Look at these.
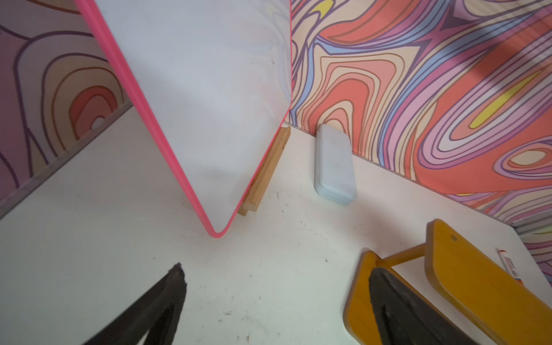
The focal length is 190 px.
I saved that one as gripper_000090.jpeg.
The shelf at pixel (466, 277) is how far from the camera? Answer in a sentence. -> Relative to the camera, the shelf at pixel (466, 277) sits at a depth of 20.8 cm.
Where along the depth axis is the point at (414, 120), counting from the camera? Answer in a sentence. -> The distance from the camera to the point at (414, 120) is 48.2 cm.
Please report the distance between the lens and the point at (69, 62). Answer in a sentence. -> The distance from the camera to the point at (69, 62) is 27.9 cm.
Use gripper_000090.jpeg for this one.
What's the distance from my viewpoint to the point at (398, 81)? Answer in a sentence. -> The distance from the camera to the point at (398, 81) is 43.2 cm.
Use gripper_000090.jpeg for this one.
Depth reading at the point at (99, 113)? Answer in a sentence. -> The point at (99, 113) lies at roughly 35.4 cm from the camera.
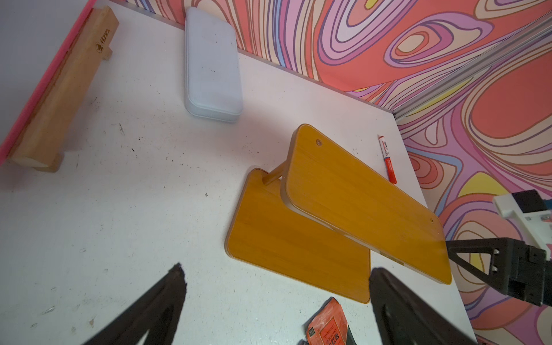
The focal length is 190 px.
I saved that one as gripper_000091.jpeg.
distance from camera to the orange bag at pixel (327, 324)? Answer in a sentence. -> Judging by eye, the orange bag at pixel (327, 324) is 30.1 cm from the camera.
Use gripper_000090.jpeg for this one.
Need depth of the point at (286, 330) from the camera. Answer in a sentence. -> The z-distance from the camera to the point at (286, 330) is 25.0 cm.
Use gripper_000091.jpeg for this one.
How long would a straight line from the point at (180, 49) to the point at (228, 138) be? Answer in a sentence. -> A straight line from the point at (180, 49) to the point at (228, 138) would be 17.1 cm long.
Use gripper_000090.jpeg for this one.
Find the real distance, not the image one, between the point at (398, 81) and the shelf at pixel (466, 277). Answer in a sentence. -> The vector from the point at (398, 81) to the shelf at pixel (466, 277) has a length of 37.6 cm.
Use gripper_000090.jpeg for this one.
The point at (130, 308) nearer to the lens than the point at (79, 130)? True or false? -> true
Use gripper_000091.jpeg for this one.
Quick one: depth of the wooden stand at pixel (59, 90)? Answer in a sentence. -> Along the camera's viewing axis, the wooden stand at pixel (59, 90) is 18.1 cm out.
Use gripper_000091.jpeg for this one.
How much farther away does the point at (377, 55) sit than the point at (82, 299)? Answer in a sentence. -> Subtracting the depth of the point at (82, 299) from that of the point at (377, 55) gives 34.0 cm.
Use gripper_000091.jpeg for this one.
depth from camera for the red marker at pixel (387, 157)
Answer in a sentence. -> The range from the camera to the red marker at pixel (387, 157) is 57.5 cm.
